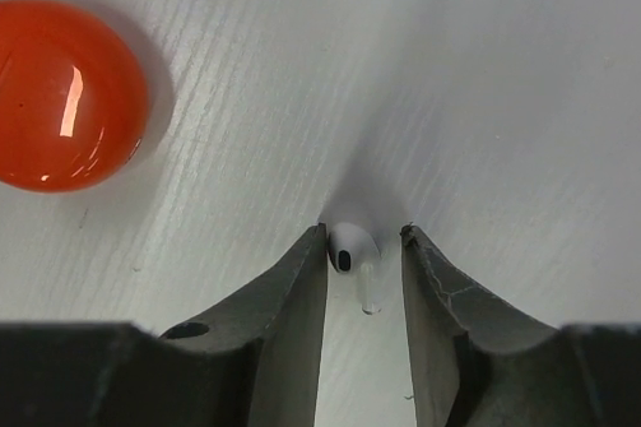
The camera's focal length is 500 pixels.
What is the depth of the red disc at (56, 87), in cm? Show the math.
Actual size ≈ 4.7 cm
Opposite edges: (56, 0), (56, 191)
Size in pixels = 191 - 0 = 191 px
Depth = focal length × actual size / size in pixels = 500 × 4.7 / 191 = 12.3 cm
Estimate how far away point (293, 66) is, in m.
0.137
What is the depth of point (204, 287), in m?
0.154
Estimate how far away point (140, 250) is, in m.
0.150
